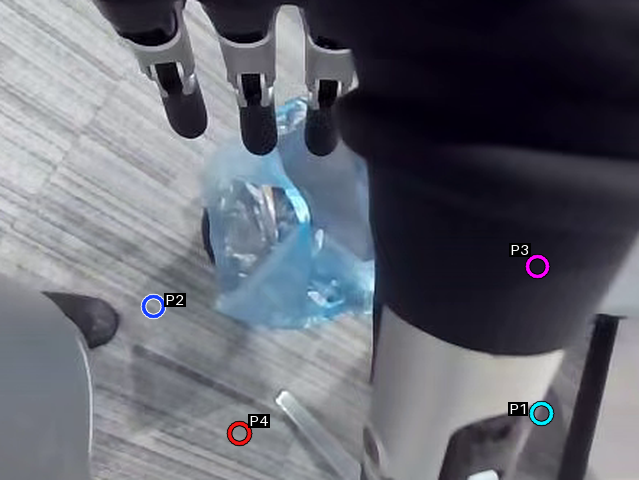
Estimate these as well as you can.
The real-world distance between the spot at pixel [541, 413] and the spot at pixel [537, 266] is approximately 100.8 centimetres.
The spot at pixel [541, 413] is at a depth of 90.6 centimetres.
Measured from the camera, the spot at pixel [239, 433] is 63.8 centimetres away.
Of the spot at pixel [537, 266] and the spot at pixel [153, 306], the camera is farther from the spot at pixel [153, 306].
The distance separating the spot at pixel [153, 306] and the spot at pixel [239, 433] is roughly 21.3 centimetres.
